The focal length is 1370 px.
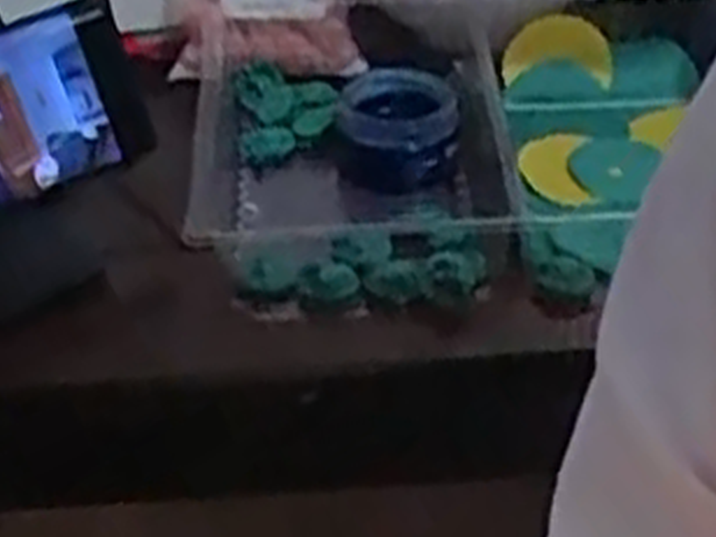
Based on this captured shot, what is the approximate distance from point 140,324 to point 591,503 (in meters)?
0.38

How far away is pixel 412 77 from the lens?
0.71 meters

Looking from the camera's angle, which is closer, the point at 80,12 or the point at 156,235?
the point at 80,12

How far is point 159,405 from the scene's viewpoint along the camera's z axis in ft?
1.89

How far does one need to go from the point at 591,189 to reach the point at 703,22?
5.33 inches

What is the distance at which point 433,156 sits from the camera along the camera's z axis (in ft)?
2.20

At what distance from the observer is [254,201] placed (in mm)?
684

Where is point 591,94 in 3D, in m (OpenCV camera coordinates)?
(0.124, -0.092, 0.731)

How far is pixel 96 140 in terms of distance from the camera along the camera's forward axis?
2.055ft

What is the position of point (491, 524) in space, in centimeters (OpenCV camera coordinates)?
(10.2, 19.5, 103.4)

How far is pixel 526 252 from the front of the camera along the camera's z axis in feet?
2.01

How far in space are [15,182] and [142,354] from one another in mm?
110

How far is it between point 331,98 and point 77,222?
0.16 meters

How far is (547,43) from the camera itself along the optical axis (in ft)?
2.41

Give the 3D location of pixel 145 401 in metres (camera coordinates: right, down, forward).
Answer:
(-0.089, 0.056, 0.577)

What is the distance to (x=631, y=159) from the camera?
0.68m

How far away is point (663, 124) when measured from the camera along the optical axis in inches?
27.69

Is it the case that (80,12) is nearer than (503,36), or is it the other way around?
(80,12)

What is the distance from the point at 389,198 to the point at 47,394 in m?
0.18

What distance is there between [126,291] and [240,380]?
11.4 centimetres
